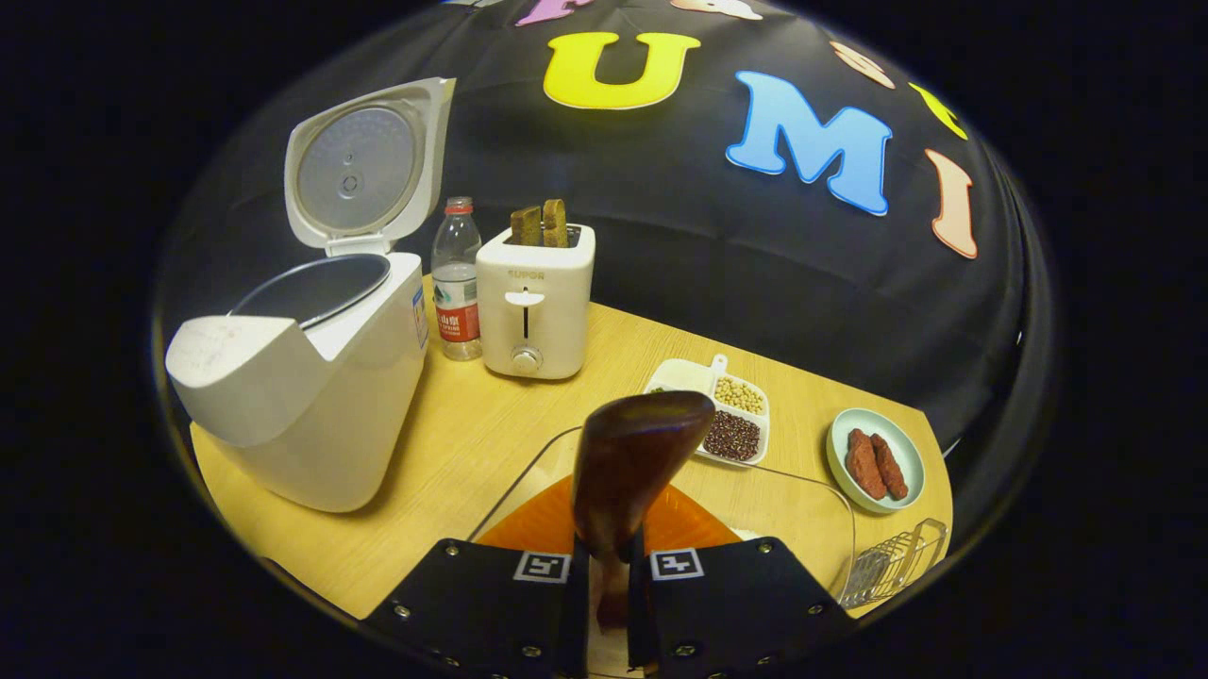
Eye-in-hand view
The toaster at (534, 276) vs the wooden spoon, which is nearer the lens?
The wooden spoon
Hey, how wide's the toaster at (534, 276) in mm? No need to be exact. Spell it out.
One hundred thirteen millimetres
